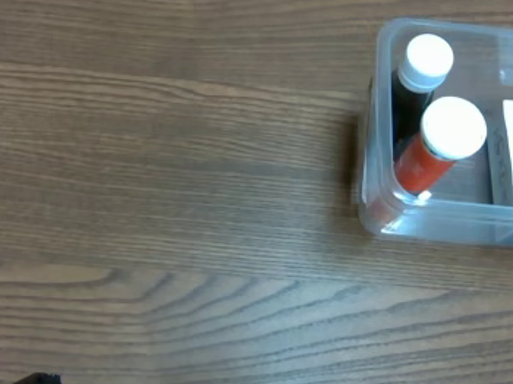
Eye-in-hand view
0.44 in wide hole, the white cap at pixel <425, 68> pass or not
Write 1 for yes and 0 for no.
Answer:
0
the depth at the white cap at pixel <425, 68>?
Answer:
Approximately 283 mm
